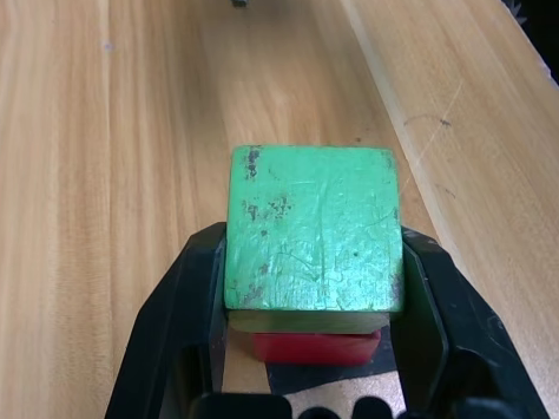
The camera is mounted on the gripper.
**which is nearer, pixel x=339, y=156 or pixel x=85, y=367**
pixel x=339, y=156

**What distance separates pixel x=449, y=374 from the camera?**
7.8 cm

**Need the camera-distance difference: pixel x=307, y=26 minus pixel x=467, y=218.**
7.1 cm

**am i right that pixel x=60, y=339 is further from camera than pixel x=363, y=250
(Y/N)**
Y

